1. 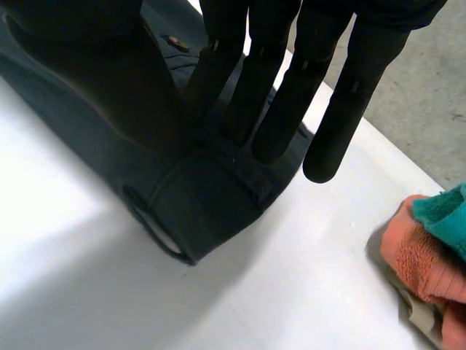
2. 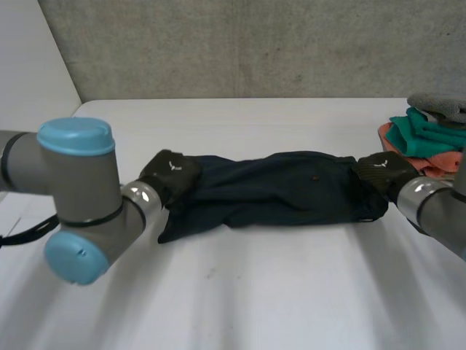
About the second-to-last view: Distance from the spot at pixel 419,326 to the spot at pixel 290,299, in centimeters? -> 11.8 cm
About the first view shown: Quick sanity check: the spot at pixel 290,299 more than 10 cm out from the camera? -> Yes
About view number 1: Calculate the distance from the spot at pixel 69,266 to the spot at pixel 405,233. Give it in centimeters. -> 26.0 cm
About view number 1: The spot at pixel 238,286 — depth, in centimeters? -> 19.5 cm
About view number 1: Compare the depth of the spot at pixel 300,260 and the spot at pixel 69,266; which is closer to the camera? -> The spot at pixel 69,266
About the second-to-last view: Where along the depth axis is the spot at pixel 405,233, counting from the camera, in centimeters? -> 25.0 cm
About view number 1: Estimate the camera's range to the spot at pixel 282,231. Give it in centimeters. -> 24.2 cm
